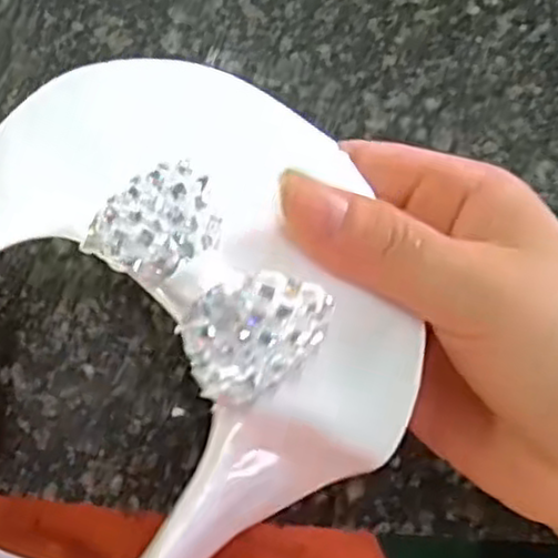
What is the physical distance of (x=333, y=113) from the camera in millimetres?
309

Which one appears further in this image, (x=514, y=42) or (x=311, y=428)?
(x=514, y=42)

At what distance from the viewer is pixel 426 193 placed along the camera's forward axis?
22.3cm

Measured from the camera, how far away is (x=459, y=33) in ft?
1.046

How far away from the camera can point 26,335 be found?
287 mm

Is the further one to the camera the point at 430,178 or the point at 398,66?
the point at 398,66

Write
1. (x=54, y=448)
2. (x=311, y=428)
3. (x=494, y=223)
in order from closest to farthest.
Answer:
(x=311, y=428) < (x=494, y=223) < (x=54, y=448)

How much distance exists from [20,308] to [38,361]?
0.020 m

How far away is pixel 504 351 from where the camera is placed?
0.200m

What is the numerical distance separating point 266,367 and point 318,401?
0.019 m

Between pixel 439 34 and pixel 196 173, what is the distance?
16.7cm

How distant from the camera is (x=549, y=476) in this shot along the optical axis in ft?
0.711

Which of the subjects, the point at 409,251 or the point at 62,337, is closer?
the point at 409,251

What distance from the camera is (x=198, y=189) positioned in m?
0.190

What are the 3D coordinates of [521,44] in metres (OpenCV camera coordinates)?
(0.096, -0.093, 0.321)

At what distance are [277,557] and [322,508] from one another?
0.123 metres

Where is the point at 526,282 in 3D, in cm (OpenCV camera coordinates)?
(5.9, 0.0, 19.9)

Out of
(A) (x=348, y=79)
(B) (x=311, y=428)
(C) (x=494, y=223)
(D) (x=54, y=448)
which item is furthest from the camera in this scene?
(A) (x=348, y=79)

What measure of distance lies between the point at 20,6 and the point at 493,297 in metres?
0.217

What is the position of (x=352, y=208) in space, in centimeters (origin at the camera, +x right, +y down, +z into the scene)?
(1.8, -1.8, 19.8)

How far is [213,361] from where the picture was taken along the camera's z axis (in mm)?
181

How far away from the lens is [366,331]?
0.201 metres
